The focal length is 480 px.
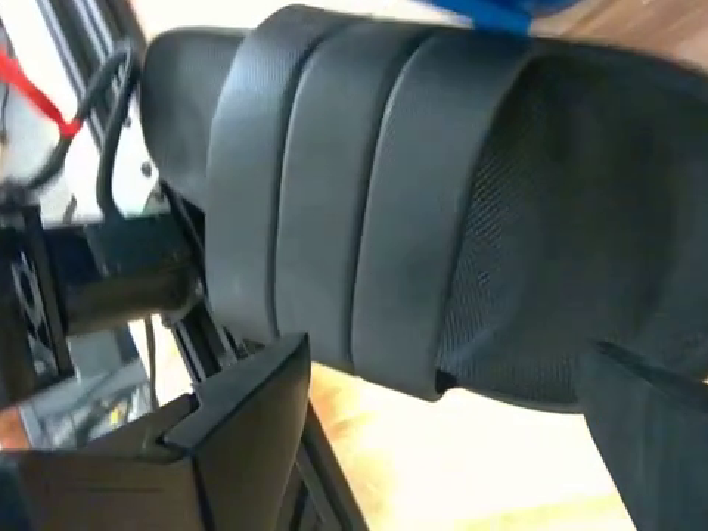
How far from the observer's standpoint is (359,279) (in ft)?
0.446

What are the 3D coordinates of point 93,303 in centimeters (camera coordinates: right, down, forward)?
(-11.8, 1.7, 22.9)

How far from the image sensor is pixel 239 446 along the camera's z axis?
7.1cm

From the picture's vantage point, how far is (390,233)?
127 millimetres

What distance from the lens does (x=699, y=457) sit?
0.206 ft

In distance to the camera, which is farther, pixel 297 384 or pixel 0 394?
pixel 0 394

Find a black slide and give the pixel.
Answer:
[514, 208]

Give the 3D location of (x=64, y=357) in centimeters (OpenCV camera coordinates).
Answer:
(-13.2, 4.2, 23.0)

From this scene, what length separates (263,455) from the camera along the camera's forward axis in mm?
79

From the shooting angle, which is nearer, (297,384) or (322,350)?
(297,384)

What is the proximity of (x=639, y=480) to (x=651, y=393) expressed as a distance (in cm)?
1.6

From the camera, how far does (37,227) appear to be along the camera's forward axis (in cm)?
21.6

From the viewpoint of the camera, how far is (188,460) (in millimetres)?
58

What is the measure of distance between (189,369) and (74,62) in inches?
8.39

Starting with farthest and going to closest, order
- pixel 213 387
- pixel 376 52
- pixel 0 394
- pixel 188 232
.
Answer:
1. pixel 188 232
2. pixel 0 394
3. pixel 376 52
4. pixel 213 387

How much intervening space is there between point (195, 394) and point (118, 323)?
19.2 centimetres

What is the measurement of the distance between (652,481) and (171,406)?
77 mm

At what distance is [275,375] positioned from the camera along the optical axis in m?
0.084
